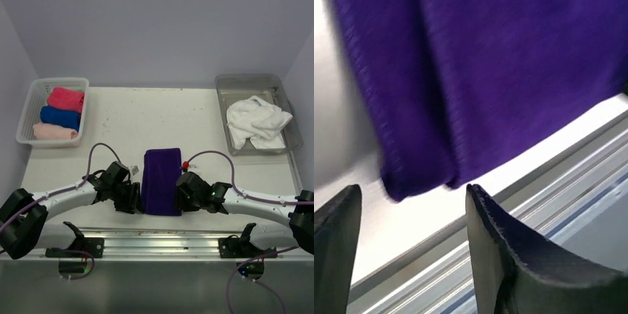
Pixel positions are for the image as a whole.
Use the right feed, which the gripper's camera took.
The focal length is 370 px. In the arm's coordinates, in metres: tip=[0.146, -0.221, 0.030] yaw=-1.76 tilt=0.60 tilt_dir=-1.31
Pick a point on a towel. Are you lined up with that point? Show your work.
Towel: pixel (420, 167)
Going straight down, the gripper lands at: (407, 179)
Error right in the image ≈ 0.008 m
Error up in the image ≈ 0.002 m
Image right, in the arm's axes = (cos(yaw), sin(yaw)) = (cos(-1.76), sin(-1.76)) = (-0.188, -0.982)
Image up, in the arm's axes = (-sin(yaw), cos(yaw)) = (0.982, -0.188)
Move = error right × image right + error up × image up = 0.008 × (-0.188, -0.982) + 0.002 × (0.982, -0.188) = (0.000, -0.008) m
New position = tip + move = (0.146, -0.221) + (0.000, -0.008) = (0.146, -0.229) m
Length of the move = √(0.000² + (-0.008)²) = 0.008 m
Lined up (within 0.02 m)? 0.008 < 0.02, so yes
